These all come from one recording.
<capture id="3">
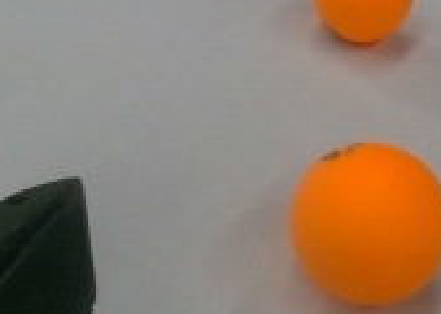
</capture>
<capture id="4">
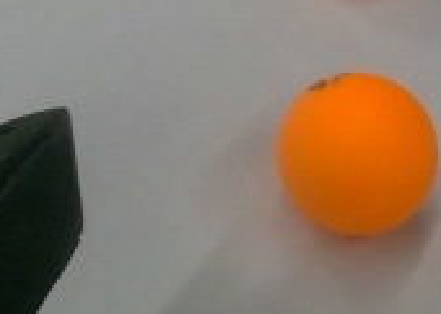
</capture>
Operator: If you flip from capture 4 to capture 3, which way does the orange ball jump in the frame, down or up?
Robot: down
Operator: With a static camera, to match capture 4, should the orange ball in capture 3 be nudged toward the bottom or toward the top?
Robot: toward the top
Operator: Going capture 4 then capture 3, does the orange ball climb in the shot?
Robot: no
